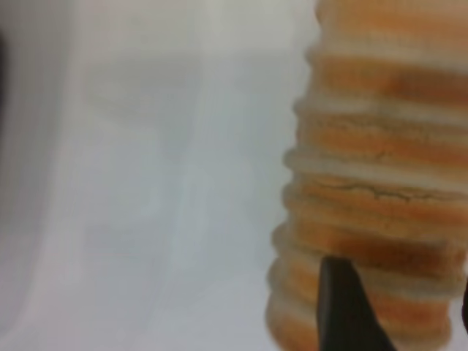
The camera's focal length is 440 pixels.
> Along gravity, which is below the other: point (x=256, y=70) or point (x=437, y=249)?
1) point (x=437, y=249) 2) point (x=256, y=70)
2
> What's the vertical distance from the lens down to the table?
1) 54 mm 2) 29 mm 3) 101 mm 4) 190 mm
4
